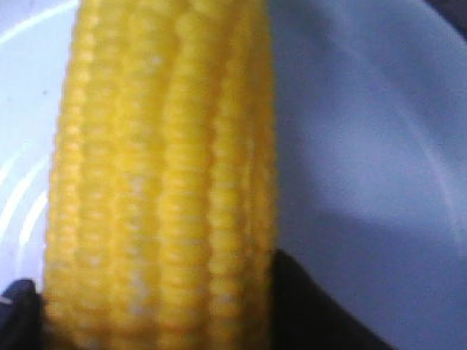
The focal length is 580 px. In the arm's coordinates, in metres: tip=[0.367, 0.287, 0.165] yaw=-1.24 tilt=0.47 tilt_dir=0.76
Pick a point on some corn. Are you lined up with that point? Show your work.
Corn: pixel (161, 223)
Going straight down, the gripper lands at: (163, 319)
Gap right in the picture ≈ 0.005 m
Gap up in the picture ≈ 0.021 m
Picture right, in the arm's axes = (cos(yaw), sin(yaw)) = (cos(-1.24), sin(-1.24)) = (0.325, -0.946)
Picture up, in the arm's axes = (-sin(yaw), cos(yaw)) = (0.946, 0.325)
Move = gap right * picture right + gap up * picture up = 0.005 * (0.325, -0.946) + 0.021 * (0.946, 0.325) = (0.021, 0.002) m
Target = tip + move = (0.367, 0.287) + (0.021, 0.002) = (0.388, 0.289) m
Distance to move = sqrt(0.021^2 + 0.002^2) = 0.021 m
Lined up (within 0.02 m)? 0.021 >= 0.02, so no
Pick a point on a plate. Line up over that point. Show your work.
Plate: pixel (404, 143)
Going straight down, the gripper lands at: (163, 319)
Gap right in the picture ≈ 0.053 m
Gap up in the picture ≈ 0.036 m
Picture right, in the arm's axes = (cos(yaw), sin(yaw)) = (cos(-1.24), sin(-1.24)) = (0.325, -0.946)
Picture up, in the arm's axes = (-sin(yaw), cos(yaw)) = (0.946, 0.325)
Move = gap right * picture right + gap up * picture up = 0.053 * (0.325, -0.946) + 0.036 * (0.946, 0.325) = (0.051, -0.038) m
Target = tip + move = (0.367, 0.287) + (0.051, -0.038) = (0.418, 0.249) m
Distance to move = sqrt(0.051^2 + (-0.038)^2) = 0.064 m
Lined up before moving (within 0.02 m)? 0.064 >= 0.02, so no
